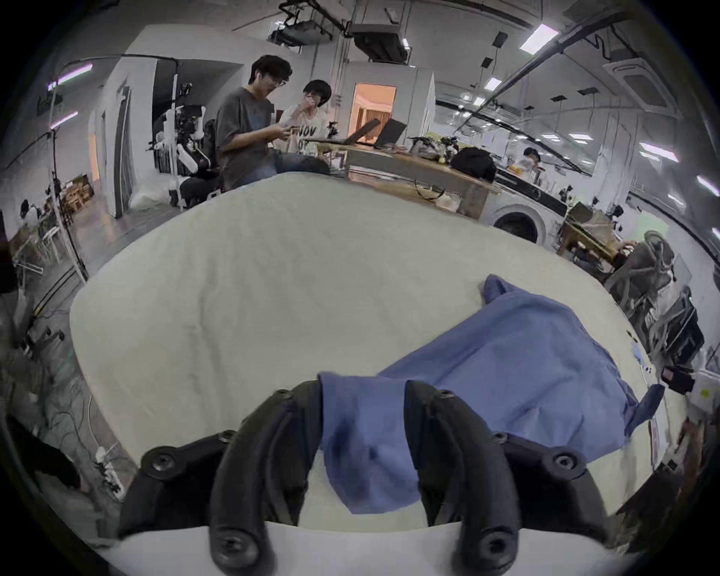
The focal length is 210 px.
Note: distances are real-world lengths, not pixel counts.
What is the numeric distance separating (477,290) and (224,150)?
139.5 cm

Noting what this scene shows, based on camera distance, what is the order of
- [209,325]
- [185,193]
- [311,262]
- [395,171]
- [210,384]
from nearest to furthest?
1. [210,384]
2. [209,325]
3. [311,262]
4. [395,171]
5. [185,193]

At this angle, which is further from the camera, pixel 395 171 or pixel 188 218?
pixel 395 171

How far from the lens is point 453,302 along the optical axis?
0.36 meters

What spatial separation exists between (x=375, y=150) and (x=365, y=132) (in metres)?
0.19

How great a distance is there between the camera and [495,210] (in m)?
1.09

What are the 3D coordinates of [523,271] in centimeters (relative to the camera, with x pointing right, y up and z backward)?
(50.6, 5.4, -53.8)

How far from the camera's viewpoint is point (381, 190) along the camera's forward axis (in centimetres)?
89.9

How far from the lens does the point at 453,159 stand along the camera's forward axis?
3.390ft

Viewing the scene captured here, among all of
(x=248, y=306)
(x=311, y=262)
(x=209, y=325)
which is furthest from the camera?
(x=311, y=262)

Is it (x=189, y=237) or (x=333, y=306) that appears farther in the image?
(x=189, y=237)

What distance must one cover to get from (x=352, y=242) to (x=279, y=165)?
1113 mm

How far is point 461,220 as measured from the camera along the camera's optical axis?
2.597 feet

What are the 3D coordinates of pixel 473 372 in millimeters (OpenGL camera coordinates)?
(143, -106, -233)

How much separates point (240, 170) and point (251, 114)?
358mm

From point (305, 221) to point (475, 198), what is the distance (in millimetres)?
1111

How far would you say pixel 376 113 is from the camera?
4496mm

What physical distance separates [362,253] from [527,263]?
61.1cm

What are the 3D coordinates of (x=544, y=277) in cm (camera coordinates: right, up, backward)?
(62.2, 3.8, -54.7)

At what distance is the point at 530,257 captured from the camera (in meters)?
0.66

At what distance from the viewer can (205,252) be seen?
351mm

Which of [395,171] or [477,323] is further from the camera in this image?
[395,171]

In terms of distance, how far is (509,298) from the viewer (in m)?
0.32
